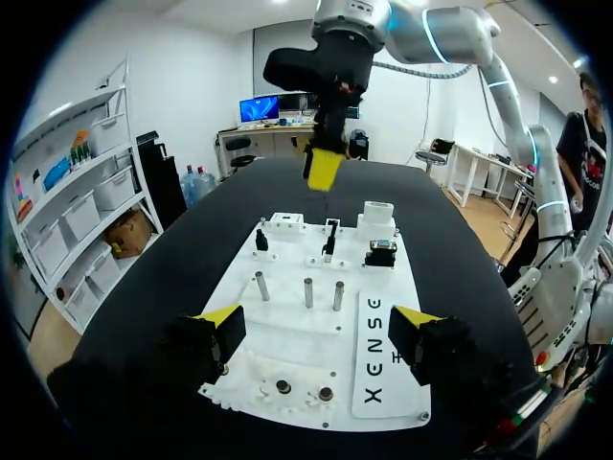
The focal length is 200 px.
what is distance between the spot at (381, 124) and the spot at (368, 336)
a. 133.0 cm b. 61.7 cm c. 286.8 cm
c
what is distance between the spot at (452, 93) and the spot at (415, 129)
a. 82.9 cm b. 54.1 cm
a
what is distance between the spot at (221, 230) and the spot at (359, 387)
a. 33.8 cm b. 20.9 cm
a
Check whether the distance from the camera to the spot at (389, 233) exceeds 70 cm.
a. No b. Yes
a
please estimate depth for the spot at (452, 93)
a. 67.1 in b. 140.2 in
a
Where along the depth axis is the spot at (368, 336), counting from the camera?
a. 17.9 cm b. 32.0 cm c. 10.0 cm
a
